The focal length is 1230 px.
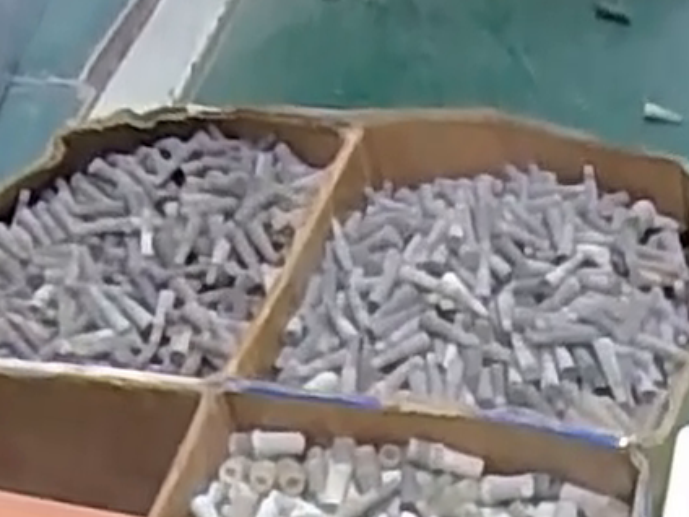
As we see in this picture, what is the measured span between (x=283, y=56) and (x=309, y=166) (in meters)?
0.262

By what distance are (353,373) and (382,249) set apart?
0.048m

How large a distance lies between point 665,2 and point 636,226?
0.277 metres

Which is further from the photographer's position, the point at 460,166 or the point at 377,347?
the point at 460,166

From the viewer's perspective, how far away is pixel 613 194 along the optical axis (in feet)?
1.372

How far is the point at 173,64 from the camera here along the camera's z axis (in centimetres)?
71.1

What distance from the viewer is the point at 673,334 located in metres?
0.376

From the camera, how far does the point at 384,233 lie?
1.361 feet

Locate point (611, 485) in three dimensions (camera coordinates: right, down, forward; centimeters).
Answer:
(7.4, 6.3, 33.6)

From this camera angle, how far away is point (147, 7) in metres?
0.755

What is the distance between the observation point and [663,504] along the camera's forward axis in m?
0.320

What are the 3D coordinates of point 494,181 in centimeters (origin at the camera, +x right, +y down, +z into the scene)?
(5.3, -2.7, 43.4)

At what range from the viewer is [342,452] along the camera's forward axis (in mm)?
366

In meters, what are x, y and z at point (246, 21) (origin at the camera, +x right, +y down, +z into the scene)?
(-0.056, -0.138, 0.726)

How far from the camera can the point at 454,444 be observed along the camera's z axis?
34.9 centimetres

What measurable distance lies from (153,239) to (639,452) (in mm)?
203

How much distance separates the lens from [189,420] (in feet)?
1.214

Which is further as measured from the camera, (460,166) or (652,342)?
(460,166)

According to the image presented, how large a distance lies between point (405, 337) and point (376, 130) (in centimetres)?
9.6

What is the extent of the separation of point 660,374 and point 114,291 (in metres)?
0.192

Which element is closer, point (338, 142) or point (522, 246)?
point (522, 246)
